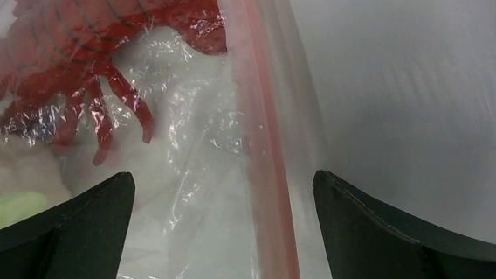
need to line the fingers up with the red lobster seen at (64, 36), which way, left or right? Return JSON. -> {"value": "left"}
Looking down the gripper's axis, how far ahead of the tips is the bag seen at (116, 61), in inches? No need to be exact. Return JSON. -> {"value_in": 3}
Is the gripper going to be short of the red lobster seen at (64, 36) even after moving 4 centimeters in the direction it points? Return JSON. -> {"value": true}
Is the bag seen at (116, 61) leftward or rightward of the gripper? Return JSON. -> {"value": "left"}
